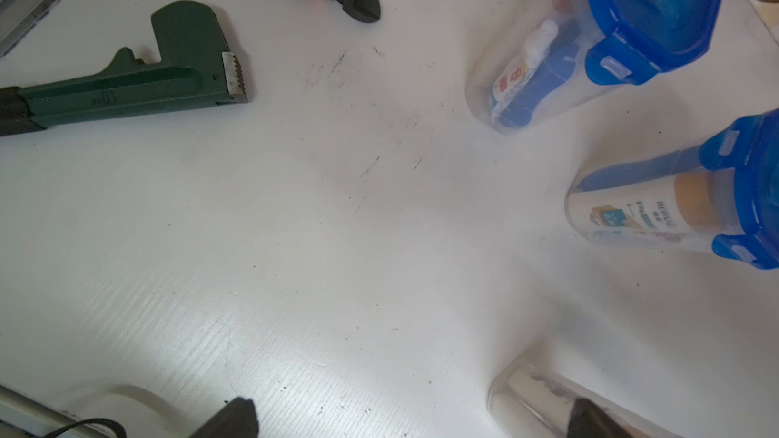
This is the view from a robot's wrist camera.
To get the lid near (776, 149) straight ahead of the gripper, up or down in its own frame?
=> Go up.
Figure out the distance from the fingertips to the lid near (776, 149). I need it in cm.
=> Distance is 23.8 centimetres.
